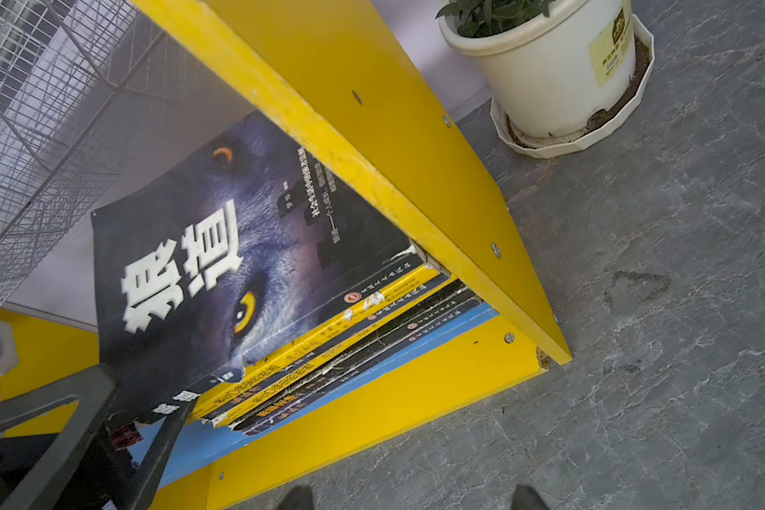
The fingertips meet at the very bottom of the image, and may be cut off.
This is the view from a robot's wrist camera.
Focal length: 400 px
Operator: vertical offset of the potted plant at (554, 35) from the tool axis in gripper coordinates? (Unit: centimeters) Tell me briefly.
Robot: Move 11.0 cm up.
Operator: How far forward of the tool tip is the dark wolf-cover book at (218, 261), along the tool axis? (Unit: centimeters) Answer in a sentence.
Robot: The dark wolf-cover book at (218, 261) lies ahead of the gripper tips, along the gripper axis, by 16.2 cm.
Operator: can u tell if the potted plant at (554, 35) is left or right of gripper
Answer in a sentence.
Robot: In this image, the potted plant at (554, 35) sits on the gripper's right.
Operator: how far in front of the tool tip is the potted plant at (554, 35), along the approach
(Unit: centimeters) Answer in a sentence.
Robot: Depth-wise, along the approach, the potted plant at (554, 35) lies in front of the fingers by 29.6 cm.
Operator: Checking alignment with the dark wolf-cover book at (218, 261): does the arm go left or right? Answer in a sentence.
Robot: For alignment with the dark wolf-cover book at (218, 261), the direction of travel is left.
